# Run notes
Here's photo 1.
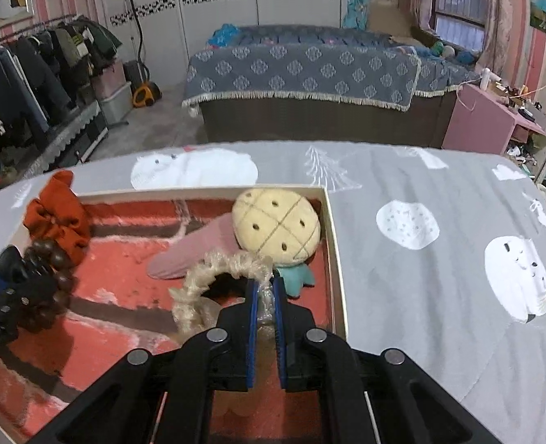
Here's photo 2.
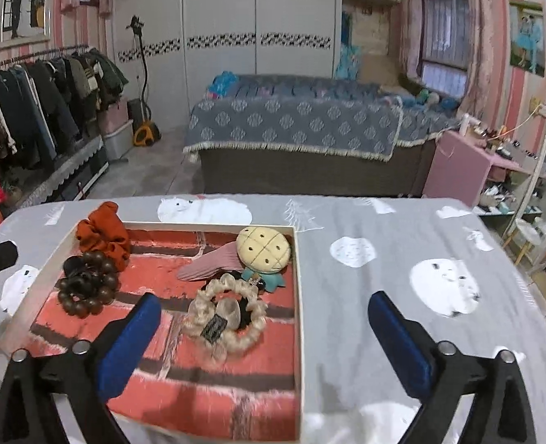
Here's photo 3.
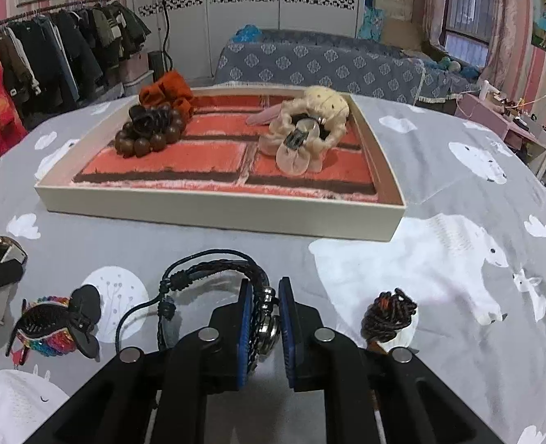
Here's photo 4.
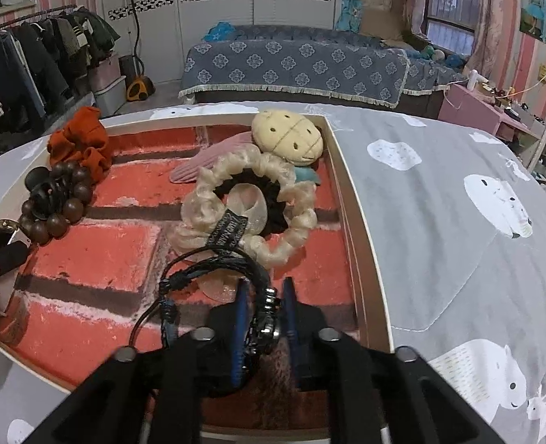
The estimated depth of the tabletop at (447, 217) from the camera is 177 mm.
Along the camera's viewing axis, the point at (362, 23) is 2406 mm out.
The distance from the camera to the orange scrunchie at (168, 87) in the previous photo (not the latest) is 297 mm.
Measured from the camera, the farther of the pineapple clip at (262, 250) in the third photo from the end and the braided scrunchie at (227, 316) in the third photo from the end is the pineapple clip.
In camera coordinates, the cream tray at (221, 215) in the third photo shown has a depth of 172 mm.
